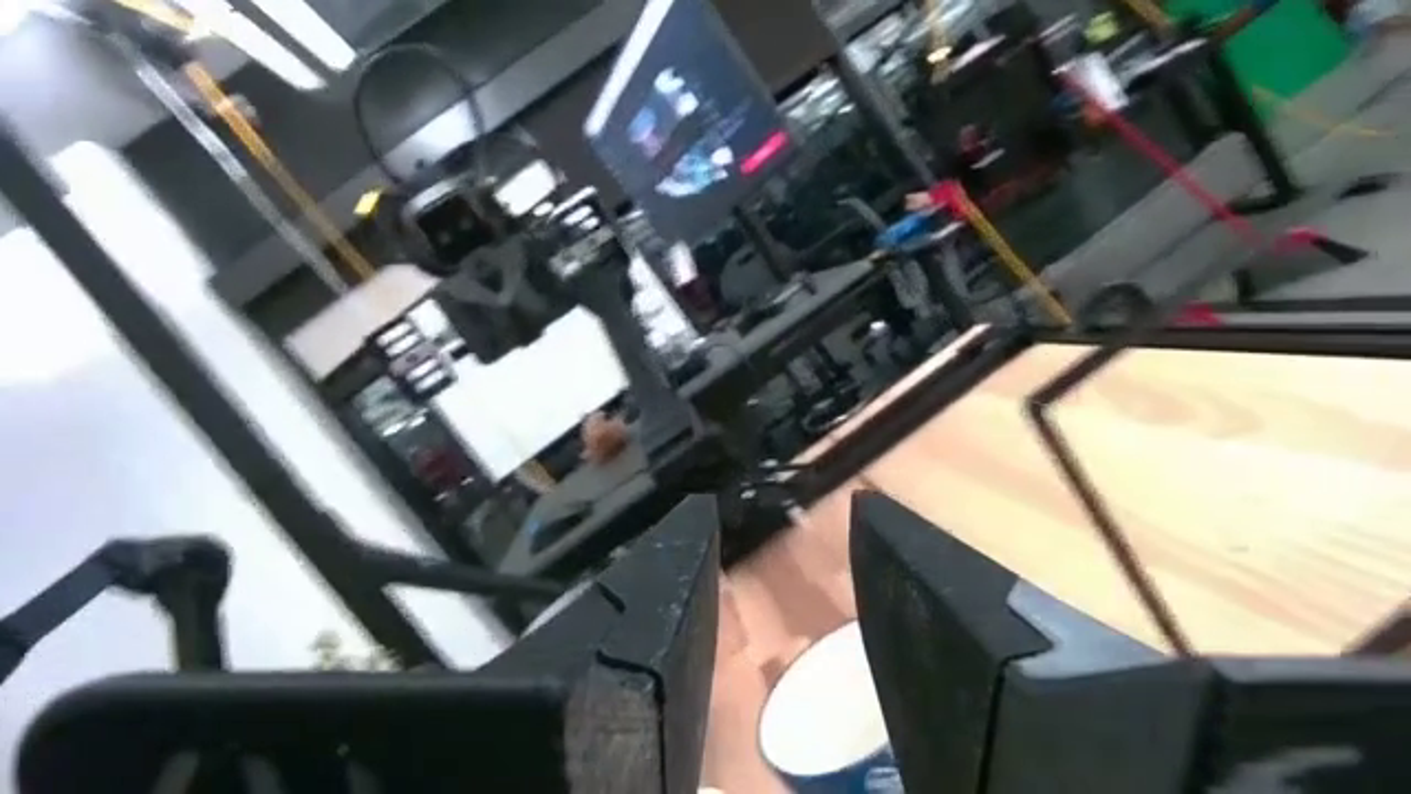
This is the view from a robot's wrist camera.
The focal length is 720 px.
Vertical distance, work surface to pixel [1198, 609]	0 cm.
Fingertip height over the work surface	18 cm.
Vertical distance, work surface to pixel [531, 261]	29 cm.
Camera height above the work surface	21 cm.
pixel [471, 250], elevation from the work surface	32 cm.
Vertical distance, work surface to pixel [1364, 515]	0 cm.
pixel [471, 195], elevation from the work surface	35 cm.
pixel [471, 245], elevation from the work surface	32 cm.
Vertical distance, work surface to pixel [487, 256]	31 cm.
